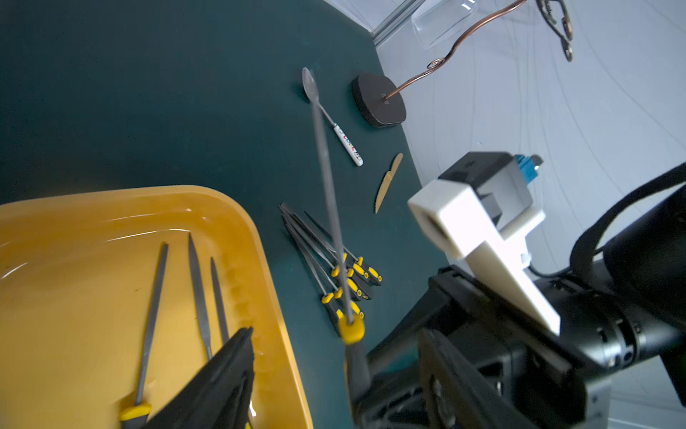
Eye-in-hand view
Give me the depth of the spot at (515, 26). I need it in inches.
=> approx. 20.0 inches
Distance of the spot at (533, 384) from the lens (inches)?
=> approx. 4.7 inches
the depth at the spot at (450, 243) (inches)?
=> approx. 4.2 inches
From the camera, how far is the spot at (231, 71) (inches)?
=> approx. 12.1 inches
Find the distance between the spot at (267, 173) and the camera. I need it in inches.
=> approx. 12.0 inches
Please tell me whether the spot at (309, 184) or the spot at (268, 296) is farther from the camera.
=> the spot at (309, 184)
